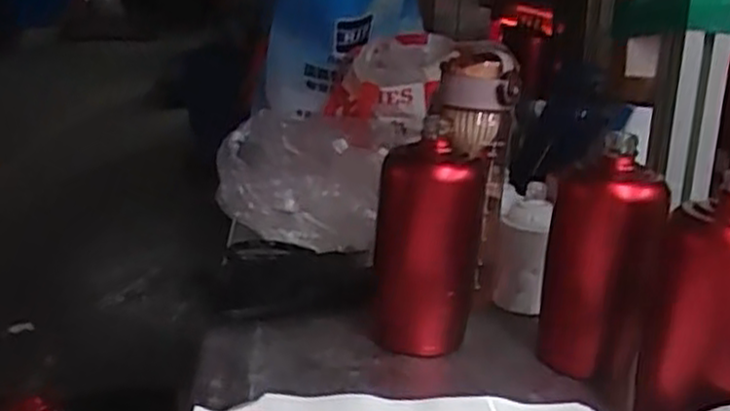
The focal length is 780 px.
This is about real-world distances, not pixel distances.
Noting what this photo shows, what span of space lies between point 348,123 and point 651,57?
464mm

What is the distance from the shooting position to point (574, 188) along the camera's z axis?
60.9 cm

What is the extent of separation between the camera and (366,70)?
1.142 m

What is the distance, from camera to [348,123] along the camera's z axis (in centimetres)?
104.8

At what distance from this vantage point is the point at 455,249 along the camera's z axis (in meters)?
0.657

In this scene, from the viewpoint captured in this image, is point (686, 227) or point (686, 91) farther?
point (686, 91)

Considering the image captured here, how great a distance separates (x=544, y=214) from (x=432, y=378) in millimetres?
193

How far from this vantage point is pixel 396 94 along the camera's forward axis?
975 mm

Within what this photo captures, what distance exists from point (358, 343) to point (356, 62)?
0.586 m

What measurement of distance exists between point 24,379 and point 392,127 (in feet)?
4.924

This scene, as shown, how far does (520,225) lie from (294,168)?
26.8 cm

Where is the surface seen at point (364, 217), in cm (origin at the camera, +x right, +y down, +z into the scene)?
(-0.1, 1.3, 83.0)

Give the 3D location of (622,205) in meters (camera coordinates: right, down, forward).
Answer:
(0.190, 0.000, 0.578)

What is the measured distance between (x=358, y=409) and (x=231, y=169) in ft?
1.260

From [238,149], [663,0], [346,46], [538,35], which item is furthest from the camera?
[538,35]

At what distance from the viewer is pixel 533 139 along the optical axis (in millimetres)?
1191

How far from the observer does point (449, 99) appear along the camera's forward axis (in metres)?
0.689

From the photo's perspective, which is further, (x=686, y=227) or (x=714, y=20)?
(x=714, y=20)

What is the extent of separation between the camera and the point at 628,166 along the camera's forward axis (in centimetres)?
59.7

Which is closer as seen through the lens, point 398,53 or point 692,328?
point 692,328

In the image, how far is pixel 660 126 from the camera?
2.278 feet

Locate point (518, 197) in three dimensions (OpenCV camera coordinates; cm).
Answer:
(14.9, -0.8, 76.1)

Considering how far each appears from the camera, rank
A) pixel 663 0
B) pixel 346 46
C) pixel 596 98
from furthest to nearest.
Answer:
pixel 346 46, pixel 596 98, pixel 663 0
